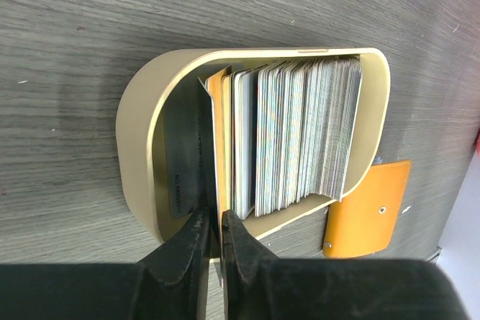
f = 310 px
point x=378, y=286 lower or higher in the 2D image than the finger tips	lower
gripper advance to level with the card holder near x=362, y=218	0.081 m
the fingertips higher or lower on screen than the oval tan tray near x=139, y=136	lower
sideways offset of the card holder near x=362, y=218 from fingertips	0.143 m to the right
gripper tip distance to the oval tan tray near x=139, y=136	0.053 m
